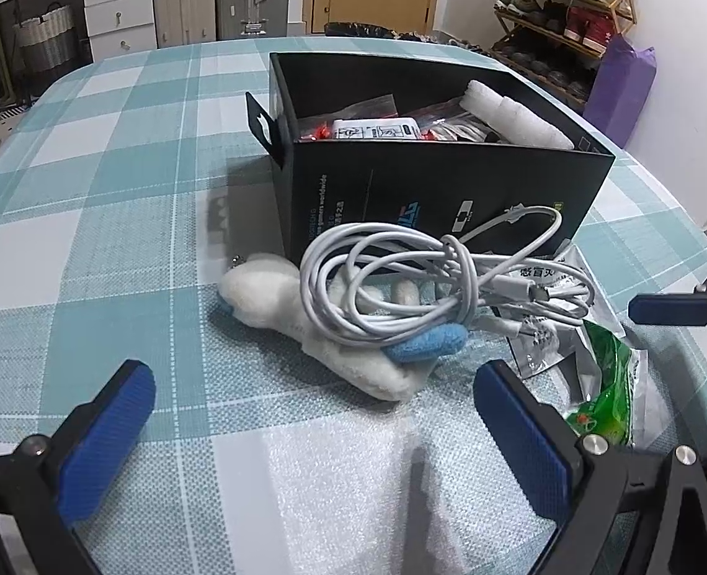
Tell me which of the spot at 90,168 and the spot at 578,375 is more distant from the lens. the spot at 90,168
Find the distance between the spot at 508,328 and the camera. 0.135 meters
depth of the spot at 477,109 0.223 meters
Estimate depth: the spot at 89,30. 1.150 meters
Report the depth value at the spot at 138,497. 0.104 meters
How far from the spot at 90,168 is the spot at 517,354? 0.295 meters
